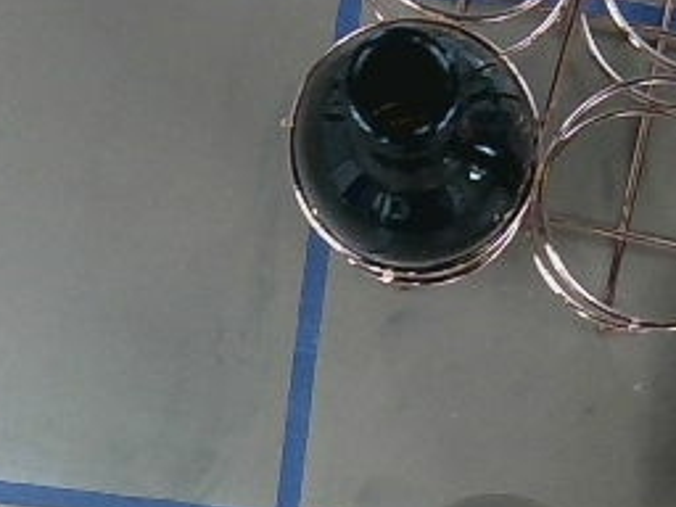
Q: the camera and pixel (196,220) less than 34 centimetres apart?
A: No.
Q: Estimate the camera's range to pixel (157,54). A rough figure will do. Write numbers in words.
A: Fifty-five centimetres.
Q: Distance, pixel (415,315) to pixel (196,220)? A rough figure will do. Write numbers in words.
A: Ten centimetres.
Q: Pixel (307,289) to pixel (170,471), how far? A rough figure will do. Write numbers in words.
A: Ten centimetres.
